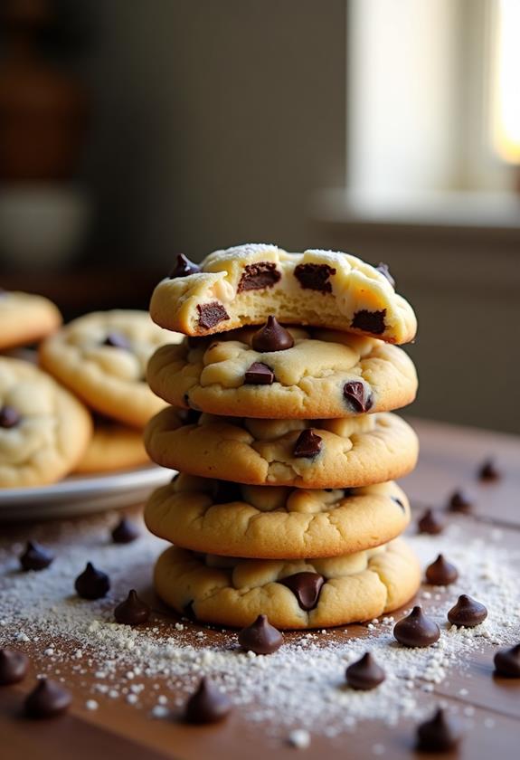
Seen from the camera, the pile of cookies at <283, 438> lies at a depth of 42.9 cm.
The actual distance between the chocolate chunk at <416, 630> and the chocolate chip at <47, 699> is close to 9.8 cm.
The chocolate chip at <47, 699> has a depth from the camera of 37.9 cm.
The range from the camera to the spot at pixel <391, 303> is 42.8 cm.
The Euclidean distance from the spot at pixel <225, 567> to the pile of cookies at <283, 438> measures 4.2 cm.
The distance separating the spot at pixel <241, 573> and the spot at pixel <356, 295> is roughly 8.2 cm.
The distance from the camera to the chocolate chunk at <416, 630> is 41.3 cm.
